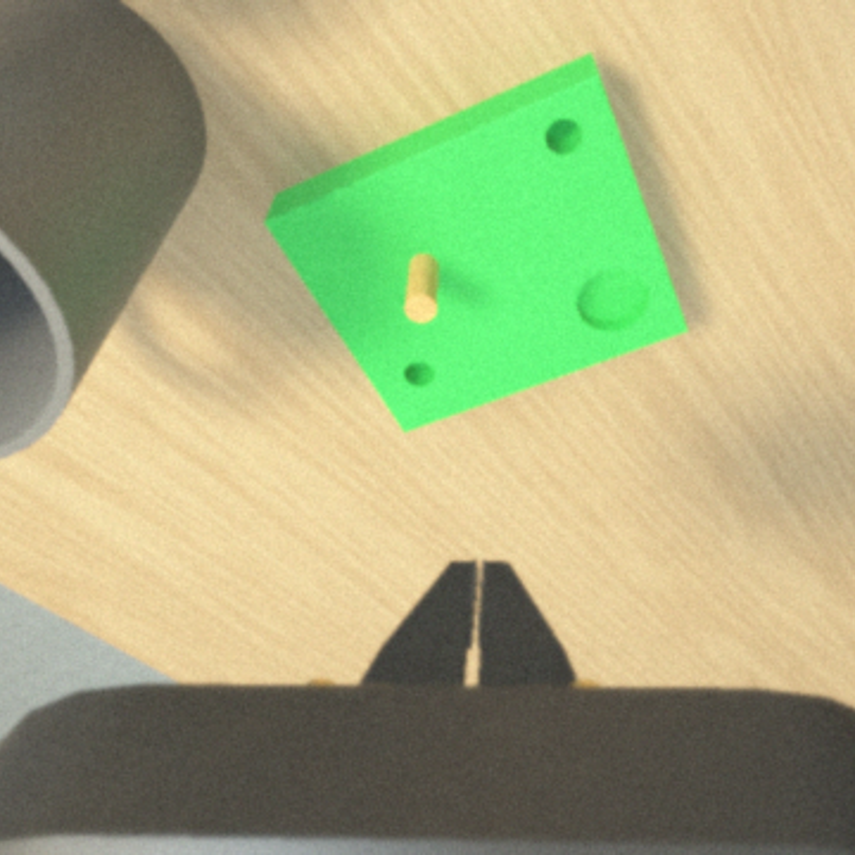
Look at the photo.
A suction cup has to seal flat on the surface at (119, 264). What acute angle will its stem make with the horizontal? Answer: 0 degrees
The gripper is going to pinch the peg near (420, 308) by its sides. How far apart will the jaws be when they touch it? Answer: 0.3 inches
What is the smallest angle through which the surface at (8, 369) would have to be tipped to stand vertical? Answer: 0 degrees
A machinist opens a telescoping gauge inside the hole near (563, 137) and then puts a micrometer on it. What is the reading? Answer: 0.4 inches
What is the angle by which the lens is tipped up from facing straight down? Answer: 40 degrees
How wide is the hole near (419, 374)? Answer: 0.4 inches
